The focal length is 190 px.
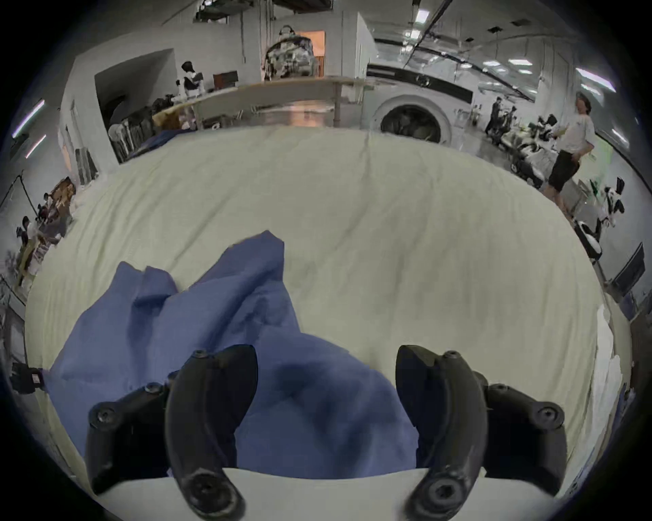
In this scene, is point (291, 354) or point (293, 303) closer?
point (291, 354)

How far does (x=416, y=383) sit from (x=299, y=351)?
8.3cm

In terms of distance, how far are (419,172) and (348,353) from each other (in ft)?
1.08

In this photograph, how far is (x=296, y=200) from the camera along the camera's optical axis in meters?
0.24

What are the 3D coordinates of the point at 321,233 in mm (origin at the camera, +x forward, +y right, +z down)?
(205, -5, -29)

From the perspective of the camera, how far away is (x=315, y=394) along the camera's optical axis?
0.11 metres

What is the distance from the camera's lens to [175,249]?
0.630ft

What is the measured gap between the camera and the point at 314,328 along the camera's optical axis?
0.476ft

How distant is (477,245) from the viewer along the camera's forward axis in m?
0.20

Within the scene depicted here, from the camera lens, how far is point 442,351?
12.9cm

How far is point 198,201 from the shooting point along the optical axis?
0.822ft

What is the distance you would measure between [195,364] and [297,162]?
13.30 inches

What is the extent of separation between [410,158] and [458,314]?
0.34 m

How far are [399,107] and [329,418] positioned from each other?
1.19 meters

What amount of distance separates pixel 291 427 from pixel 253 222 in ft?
0.69

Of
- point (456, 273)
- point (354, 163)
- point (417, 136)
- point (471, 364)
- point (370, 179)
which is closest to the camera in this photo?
point (471, 364)

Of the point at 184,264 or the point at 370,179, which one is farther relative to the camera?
the point at 370,179

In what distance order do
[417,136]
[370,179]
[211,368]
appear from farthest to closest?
[417,136] > [370,179] > [211,368]

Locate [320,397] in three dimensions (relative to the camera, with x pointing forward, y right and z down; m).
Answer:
(0.108, -0.004, 0.091)

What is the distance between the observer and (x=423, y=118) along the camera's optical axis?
0.77 m

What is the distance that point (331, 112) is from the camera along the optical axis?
88.8cm

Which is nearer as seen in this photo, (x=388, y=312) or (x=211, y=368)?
(x=211, y=368)

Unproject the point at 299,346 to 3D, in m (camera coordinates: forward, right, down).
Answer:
(0.129, -0.019, 0.062)
